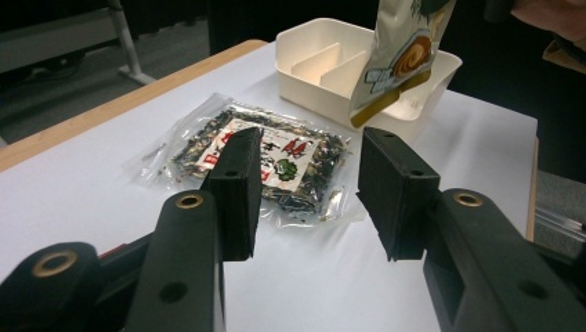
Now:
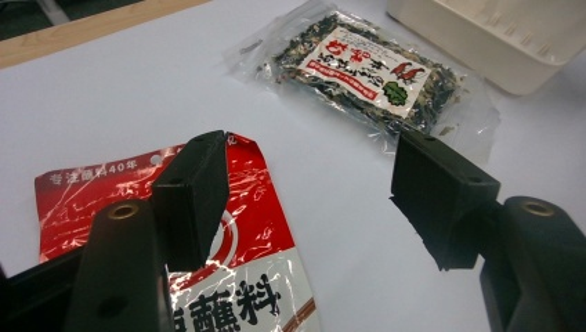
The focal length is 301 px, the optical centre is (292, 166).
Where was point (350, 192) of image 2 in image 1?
[250, 274]
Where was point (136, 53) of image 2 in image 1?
[38, 180]
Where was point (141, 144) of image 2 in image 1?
hidden
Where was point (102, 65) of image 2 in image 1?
[0, 200]
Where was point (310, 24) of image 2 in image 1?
[207, 121]
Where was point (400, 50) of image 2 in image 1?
[290, 128]
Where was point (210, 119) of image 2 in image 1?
[112, 231]
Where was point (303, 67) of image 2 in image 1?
[200, 162]
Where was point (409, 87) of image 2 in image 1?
[299, 161]
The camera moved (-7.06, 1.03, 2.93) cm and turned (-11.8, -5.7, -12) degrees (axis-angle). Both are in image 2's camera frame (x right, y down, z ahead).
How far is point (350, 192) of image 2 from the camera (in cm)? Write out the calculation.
Match in image 1: (250, 274)
Lens distortion: small
Corrected for the turn = (250, 274) rotated by (11.8, 5.7, 12) degrees = (267, 200)
Shift in x = 267 - 350 = -83 px
Pixels from centre = 267 - 292 = -25 px
Depth = (focal length * move right - pixels from centre * move ahead) / shift = (301 * (-7.06) - (-25) * 2.93) / (-83) = (-2125.06 - (-73.25)) / (-83) = -2051.81 / (-83) = 24.7 cm
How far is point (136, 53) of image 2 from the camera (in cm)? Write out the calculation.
Match in image 1: (38, 180)
Lens distortion: small
Corrected for the turn = (38, 180) rotated by (11.8, 5.7, 12) degrees = (88, 71)
Shift in x = 88 - 136 = -48 px
Pixels from centre = 88 - 292 = -204 px
Depth = (focal length * move right - pixels from centre * move ahead) / shift = (301 * (-7.06) - (-204) * 2.93) / (-48) = (-2125.06 - (-597.72)) / (-48) = -1527.34 / (-48) = 31.8 cm
